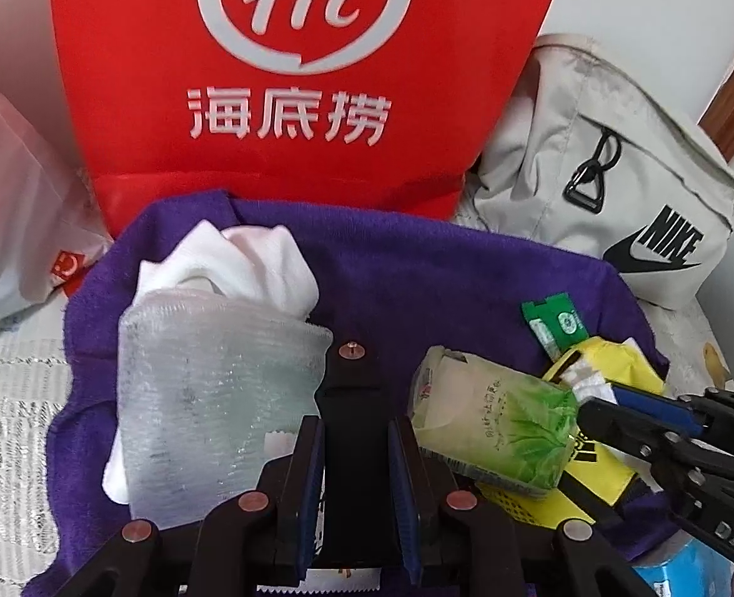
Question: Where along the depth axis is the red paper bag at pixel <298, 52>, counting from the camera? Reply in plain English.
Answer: Maybe 14 centimetres.

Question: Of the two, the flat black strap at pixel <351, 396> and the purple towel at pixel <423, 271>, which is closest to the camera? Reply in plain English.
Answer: The flat black strap is nearer.

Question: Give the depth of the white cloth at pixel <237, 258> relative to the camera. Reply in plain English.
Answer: The depth is 13 centimetres.

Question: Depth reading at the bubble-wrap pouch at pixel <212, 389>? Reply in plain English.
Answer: That's 11 centimetres.

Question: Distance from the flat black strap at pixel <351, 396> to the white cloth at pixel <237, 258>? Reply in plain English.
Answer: It's about 6 centimetres.

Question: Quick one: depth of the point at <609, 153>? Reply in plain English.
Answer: Maybe 22 centimetres.

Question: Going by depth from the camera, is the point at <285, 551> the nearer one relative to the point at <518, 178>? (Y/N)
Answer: Y

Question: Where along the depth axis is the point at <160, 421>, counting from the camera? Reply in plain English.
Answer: Roughly 10 centimetres.

